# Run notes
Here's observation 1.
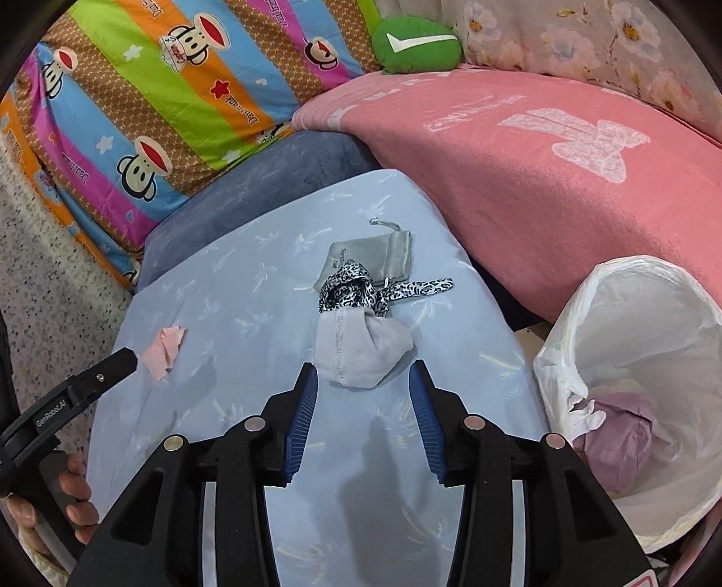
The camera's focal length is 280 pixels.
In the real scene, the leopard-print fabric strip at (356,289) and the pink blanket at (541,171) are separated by 26 centimetres, point to point.
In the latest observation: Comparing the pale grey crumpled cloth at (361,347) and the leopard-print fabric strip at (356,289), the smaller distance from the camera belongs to the pale grey crumpled cloth.
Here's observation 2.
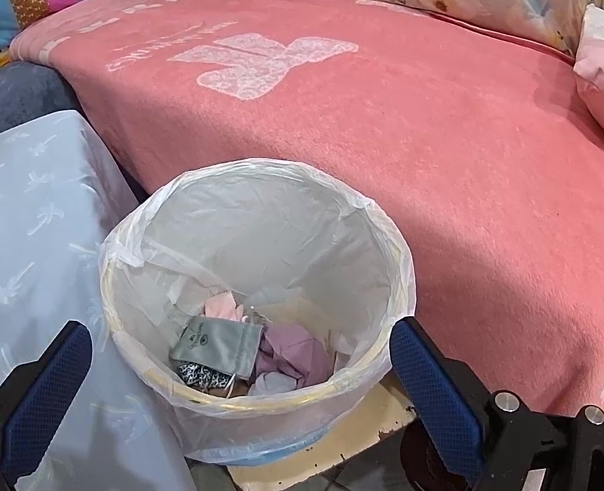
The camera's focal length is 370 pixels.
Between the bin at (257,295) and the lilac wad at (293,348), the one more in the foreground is the lilac wad.
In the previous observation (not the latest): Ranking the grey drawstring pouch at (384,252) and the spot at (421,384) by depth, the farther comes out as the grey drawstring pouch at (384,252).
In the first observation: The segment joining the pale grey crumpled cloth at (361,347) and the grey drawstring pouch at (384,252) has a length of 13 centimetres.
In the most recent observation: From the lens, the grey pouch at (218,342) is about 41 centimetres away.
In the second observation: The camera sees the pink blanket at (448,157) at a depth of 35 centimetres.
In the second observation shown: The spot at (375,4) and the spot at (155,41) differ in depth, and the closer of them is the spot at (155,41).
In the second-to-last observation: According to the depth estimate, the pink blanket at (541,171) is 25 centimetres from the camera.
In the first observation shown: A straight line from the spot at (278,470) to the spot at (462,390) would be 15 centimetres long.
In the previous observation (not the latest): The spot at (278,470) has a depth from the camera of 6 centimetres.
